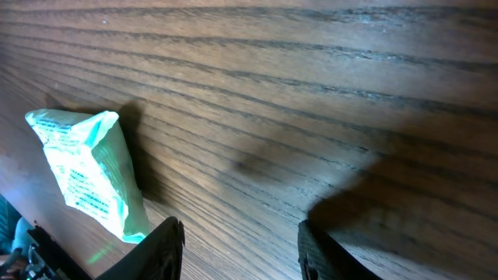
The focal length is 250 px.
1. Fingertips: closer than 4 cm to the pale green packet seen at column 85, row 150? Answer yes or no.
no
